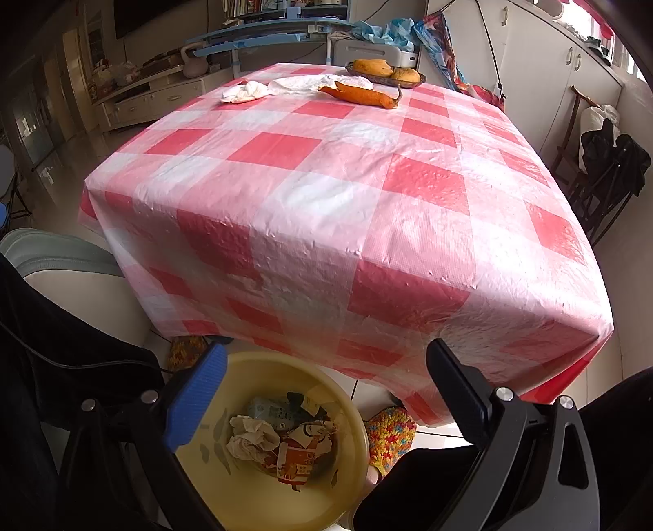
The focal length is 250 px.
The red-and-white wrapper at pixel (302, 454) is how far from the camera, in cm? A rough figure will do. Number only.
31
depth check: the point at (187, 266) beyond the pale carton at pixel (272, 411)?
no
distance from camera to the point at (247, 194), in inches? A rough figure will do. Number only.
5
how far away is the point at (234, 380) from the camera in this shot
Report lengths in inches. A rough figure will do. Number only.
11
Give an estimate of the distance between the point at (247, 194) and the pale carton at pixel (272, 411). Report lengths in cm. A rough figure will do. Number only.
34
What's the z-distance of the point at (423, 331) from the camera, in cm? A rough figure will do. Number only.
14
